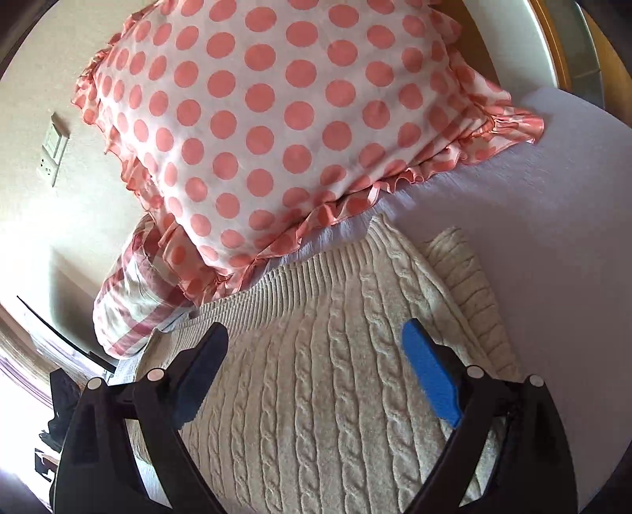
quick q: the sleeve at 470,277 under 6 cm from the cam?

no

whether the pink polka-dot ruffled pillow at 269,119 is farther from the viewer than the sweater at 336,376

yes

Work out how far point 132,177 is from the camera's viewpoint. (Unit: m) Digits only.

0.265

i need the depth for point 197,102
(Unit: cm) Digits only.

18.3

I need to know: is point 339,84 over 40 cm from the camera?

no

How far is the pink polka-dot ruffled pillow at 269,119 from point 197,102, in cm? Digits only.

7.8

